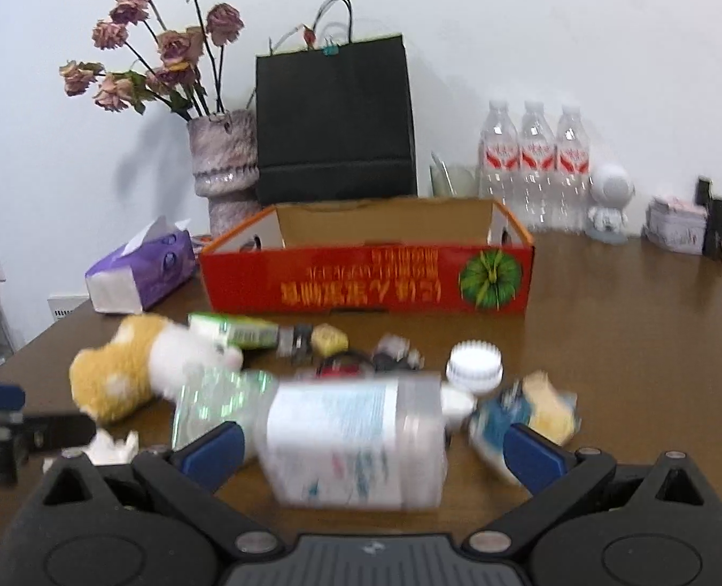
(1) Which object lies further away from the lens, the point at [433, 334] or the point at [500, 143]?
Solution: point at [500, 143]
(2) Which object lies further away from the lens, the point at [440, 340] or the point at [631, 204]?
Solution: point at [631, 204]
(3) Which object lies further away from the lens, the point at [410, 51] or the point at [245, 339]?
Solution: point at [410, 51]
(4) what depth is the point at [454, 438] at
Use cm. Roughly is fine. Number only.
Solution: 22
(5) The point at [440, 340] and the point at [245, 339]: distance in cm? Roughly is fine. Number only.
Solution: 16
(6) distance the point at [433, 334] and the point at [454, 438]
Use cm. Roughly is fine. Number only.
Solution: 13
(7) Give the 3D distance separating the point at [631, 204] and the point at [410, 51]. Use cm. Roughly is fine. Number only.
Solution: 49
